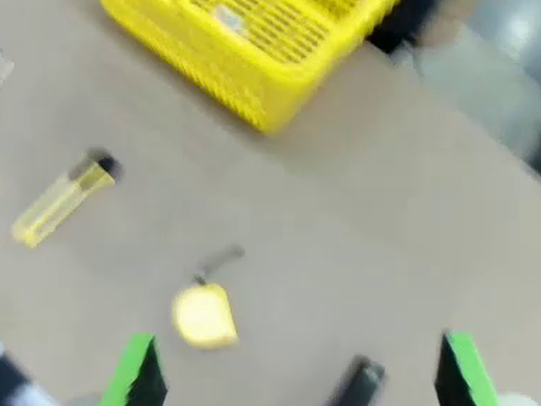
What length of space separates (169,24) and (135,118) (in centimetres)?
14.1

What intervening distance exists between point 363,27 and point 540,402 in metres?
0.489

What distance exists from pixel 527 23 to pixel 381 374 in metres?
2.058

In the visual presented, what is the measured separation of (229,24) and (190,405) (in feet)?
1.534

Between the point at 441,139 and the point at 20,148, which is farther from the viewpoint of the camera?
the point at 441,139

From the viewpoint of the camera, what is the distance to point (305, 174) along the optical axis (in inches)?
23.48

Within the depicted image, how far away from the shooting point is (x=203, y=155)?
1.938 feet

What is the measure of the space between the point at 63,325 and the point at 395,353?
1.208 feet

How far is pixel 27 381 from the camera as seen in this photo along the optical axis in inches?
24.28

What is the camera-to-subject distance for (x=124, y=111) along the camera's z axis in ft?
1.957

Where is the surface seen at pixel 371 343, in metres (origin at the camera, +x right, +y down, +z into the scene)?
(0.111, 0.157, 0.544)

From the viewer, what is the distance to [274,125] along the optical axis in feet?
1.897

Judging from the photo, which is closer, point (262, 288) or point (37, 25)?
point (262, 288)

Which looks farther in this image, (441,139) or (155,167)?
(441,139)

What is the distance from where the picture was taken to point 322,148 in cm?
60.8

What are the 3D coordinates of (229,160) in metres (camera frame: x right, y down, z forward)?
(-0.048, -0.049, 0.592)

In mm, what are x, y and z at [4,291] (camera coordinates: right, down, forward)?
(-302, 101, 519)

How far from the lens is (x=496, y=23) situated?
1.951m

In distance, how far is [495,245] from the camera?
0.594 meters

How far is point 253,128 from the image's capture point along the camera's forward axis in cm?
60.8

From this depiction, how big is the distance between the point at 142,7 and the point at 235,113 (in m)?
0.173
